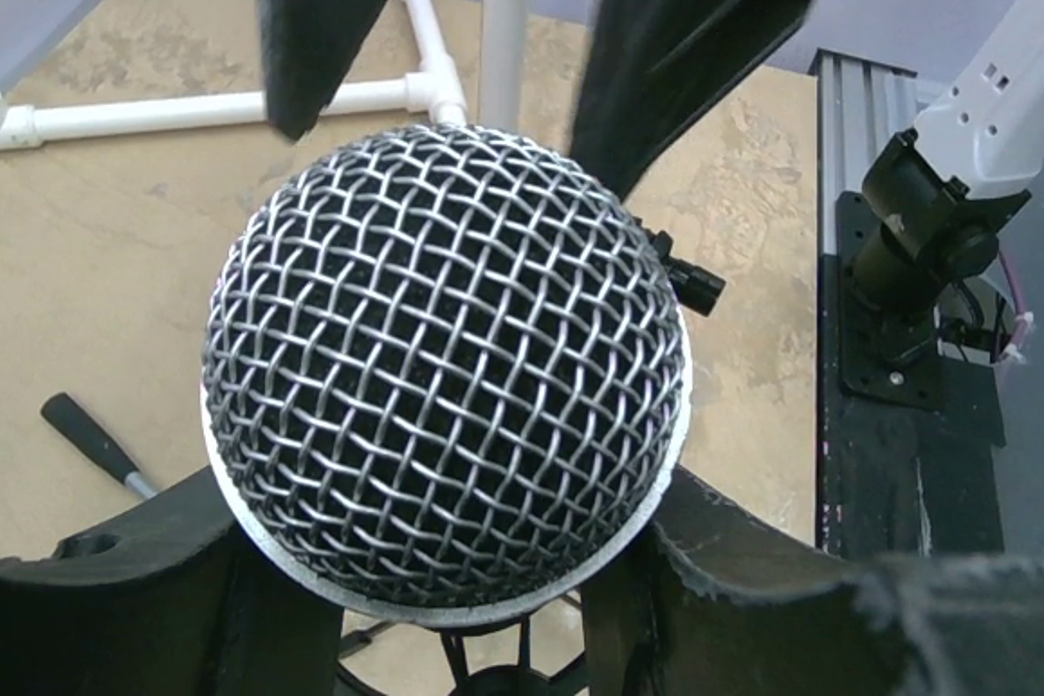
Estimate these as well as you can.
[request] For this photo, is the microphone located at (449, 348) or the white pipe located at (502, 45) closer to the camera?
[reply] microphone
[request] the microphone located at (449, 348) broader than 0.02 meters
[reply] yes
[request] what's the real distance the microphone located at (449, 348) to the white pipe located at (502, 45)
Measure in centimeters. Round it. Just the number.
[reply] 36
